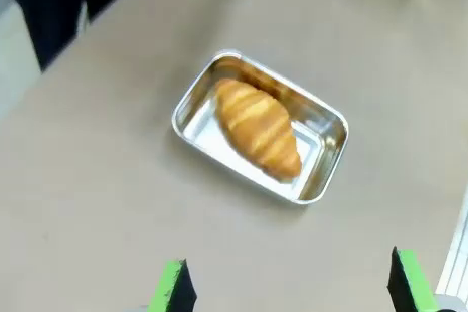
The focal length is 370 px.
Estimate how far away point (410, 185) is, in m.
0.49
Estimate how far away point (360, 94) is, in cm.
52.2
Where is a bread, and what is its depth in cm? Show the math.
Location: (256, 122)
Edge pixels: (215, 95), (299, 157)
Size in the image = √((299 - 215)² + (157 - 95)²) = 104 px
Real size ≈ 12.5 cm
Depth = focal length · real size / size in the image = 370 · 12.5 / 104 = 44.5 cm
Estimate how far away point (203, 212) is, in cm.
40.0
